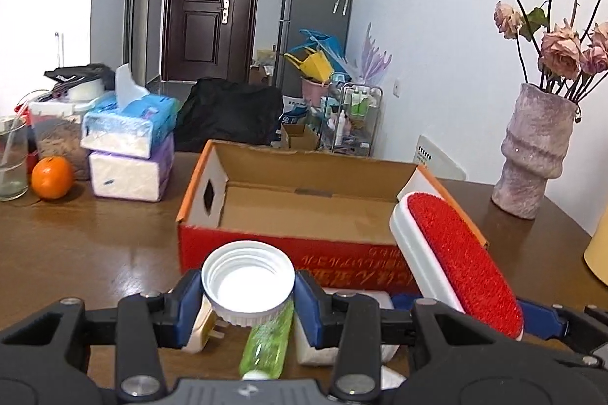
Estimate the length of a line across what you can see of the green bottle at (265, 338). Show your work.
True size ~ 3.2 cm
Opposite edges: (248, 335), (288, 344)
Size in pixels = sqrt((288 - 248)**2 + (344 - 335)**2) = 41 px
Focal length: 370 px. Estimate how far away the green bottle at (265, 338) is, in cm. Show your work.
Depth = focal length * true size / size in pixels = 370 * 3.2 / 41 = 28.9 cm
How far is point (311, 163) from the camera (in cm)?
54.0
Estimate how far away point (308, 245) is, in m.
0.332
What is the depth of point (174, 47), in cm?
445.6
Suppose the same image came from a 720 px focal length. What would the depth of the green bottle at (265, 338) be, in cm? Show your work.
Depth = focal length * true size / size in pixels = 720 * 3.2 / 41 = 56.2 cm
